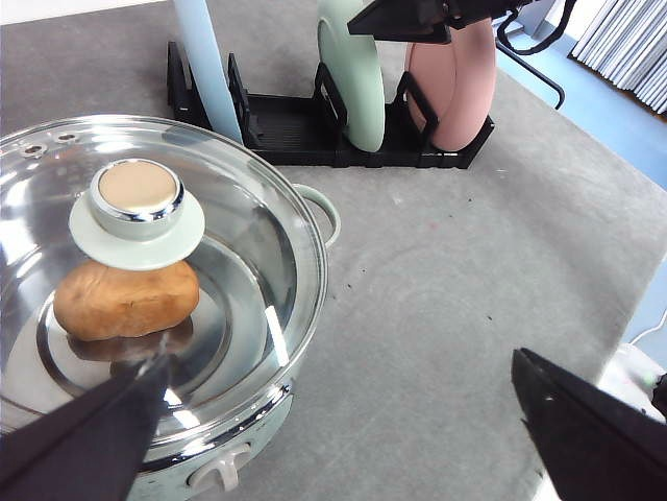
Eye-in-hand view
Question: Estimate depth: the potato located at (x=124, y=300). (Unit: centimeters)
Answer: ~32.0 centimeters

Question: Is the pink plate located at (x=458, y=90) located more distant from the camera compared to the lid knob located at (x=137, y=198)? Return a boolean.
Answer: true

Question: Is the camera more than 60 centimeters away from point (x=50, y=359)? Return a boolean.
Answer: false

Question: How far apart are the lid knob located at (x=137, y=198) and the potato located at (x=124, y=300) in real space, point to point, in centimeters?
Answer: ~9.8 centimeters

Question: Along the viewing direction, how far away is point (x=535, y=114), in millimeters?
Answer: ~868 millimeters

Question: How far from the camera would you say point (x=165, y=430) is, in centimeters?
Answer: ~10.2 centimeters

